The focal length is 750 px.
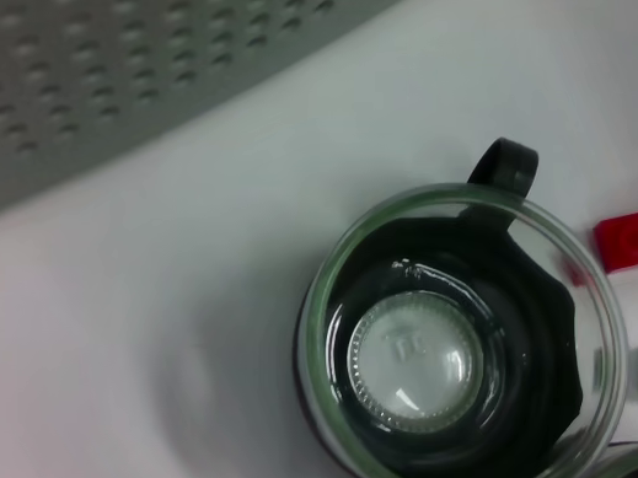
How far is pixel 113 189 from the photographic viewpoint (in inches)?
8.45

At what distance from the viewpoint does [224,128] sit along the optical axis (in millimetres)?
224

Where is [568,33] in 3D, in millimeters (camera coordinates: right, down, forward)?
(81, -67, 248)

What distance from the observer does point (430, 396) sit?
8.08 inches

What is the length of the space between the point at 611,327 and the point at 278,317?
8.7 centimetres

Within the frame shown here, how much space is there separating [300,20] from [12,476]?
139 mm

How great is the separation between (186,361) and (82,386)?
0.091 feet

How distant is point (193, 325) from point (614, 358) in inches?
4.27

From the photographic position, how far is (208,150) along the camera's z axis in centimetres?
22.2

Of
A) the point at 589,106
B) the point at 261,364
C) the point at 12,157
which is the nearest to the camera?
the point at 12,157

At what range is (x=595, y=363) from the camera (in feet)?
0.59

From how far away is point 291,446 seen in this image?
204 millimetres

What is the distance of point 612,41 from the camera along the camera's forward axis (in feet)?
0.82

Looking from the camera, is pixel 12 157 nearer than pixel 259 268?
Yes

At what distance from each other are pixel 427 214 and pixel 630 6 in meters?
0.12

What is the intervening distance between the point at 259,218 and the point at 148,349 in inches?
1.93

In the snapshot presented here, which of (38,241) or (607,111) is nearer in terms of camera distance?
(38,241)

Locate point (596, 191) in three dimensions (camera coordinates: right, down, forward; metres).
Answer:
(0.086, -0.015, 0.235)

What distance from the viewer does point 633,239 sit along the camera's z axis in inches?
8.75

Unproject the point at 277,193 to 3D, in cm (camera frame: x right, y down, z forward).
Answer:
(-1.2, -1.3, 22.1)

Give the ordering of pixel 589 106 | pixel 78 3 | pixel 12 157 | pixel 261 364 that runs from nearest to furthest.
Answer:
pixel 78 3
pixel 12 157
pixel 261 364
pixel 589 106

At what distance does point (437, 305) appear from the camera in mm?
211
